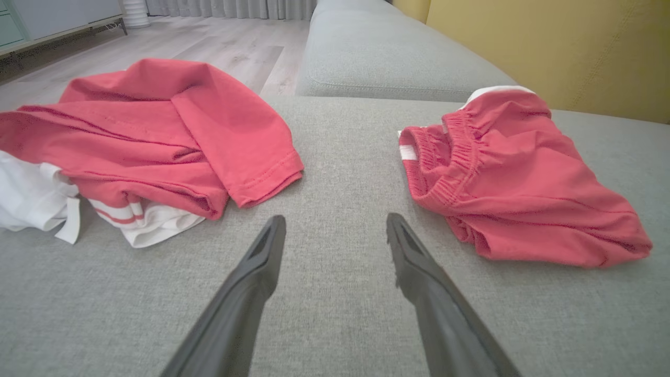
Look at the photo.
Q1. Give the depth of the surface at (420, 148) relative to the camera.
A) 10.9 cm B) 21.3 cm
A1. B) 21.3 cm

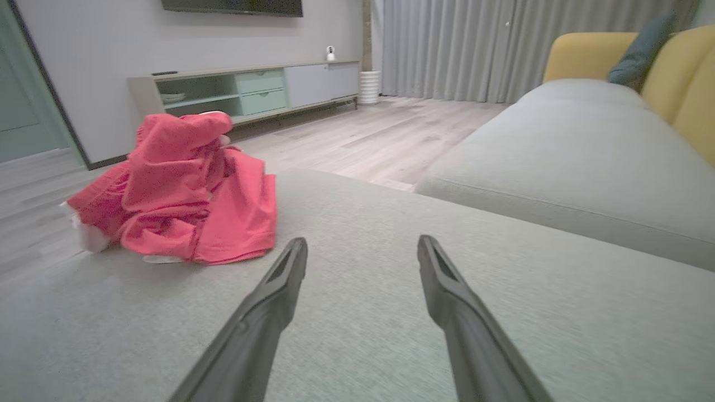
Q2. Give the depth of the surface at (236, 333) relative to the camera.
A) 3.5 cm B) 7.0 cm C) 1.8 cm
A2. B) 7.0 cm

